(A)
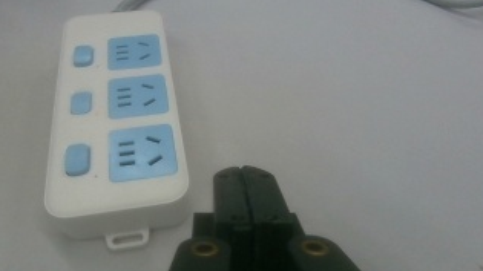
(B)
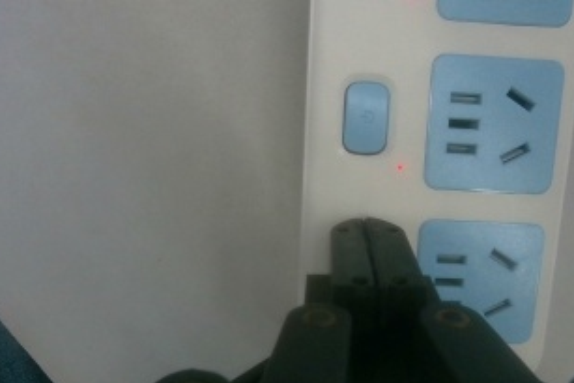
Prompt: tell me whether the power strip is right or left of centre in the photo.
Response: right

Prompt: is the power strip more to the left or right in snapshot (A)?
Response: left

